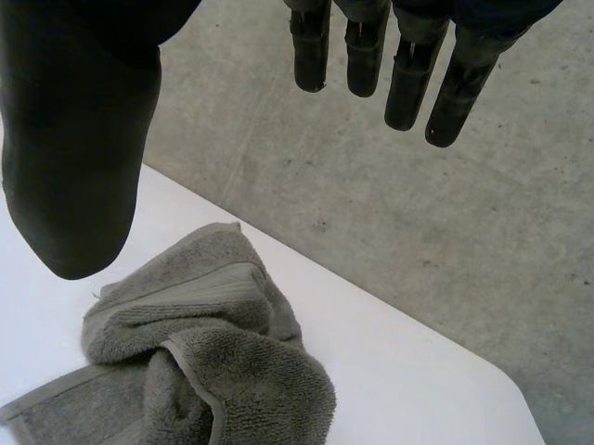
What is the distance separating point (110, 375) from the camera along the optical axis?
299 millimetres

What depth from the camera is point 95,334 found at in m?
0.307

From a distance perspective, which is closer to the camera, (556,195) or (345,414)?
(345,414)

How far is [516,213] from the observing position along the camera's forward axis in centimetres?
60.8

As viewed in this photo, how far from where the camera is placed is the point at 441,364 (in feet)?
1.914

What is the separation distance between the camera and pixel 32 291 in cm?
35.2

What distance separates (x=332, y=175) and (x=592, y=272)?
1.506 feet

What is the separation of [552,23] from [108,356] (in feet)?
2.340

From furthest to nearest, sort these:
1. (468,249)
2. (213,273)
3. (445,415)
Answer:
1. (468,249)
2. (445,415)
3. (213,273)

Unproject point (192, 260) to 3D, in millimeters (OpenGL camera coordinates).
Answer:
(-98, -39, -353)

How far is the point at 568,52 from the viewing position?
539 mm

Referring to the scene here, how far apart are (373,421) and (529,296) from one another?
404mm

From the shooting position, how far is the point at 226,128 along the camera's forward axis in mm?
722

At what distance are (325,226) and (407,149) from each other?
206mm

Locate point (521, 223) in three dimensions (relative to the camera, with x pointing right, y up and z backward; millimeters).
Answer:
(382, -7, -609)

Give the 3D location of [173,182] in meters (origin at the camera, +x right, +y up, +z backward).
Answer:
(-0.254, 0.079, -0.770)

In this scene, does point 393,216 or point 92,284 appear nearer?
point 92,284

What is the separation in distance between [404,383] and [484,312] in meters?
0.262

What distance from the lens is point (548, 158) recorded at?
577 millimetres

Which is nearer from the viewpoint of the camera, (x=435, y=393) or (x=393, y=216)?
(x=435, y=393)

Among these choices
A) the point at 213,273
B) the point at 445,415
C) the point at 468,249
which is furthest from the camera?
the point at 468,249

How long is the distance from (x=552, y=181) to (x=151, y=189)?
2.277ft

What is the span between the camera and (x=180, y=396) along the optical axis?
266 mm
